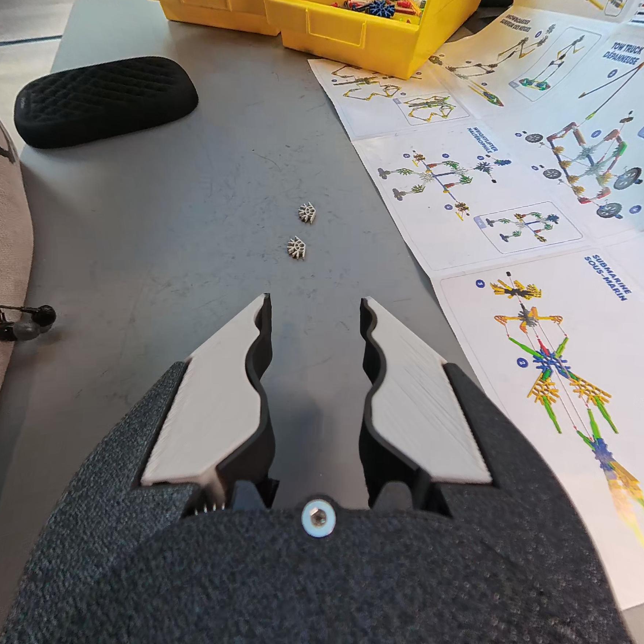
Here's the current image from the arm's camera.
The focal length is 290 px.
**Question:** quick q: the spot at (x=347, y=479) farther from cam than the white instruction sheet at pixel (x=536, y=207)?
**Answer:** no

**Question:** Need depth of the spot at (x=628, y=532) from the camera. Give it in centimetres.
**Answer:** 14.1 centimetres

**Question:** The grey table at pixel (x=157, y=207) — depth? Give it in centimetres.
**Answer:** 25.9 centimetres

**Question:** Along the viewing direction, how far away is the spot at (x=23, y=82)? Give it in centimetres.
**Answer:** 176.8 centimetres

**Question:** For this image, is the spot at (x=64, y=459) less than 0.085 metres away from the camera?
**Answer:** no

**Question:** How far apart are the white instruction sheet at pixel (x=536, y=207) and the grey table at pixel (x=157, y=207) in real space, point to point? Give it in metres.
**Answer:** 0.328 metres

